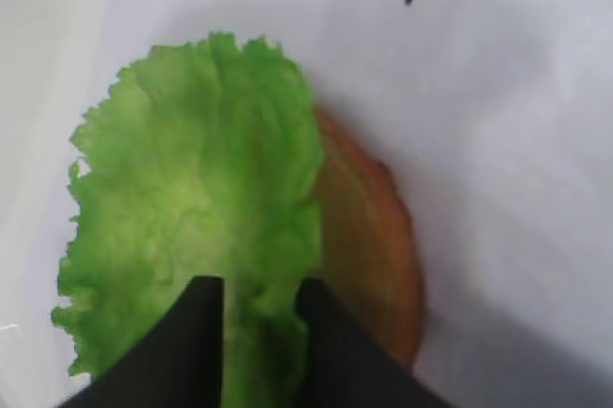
[request] Which direction and how far sideways to align the fingertips with the lettuce at (192,179)?
[reply] left by 1.5 cm
[request] If I'm looking through this camera, how far away is the lettuce at (192,179)?
[reply] 12.9 cm
[request] Up or down from the gripper's aim in the wrist cam: how far to the lettuce at (192,179)?
[reply] up by 2.2 cm
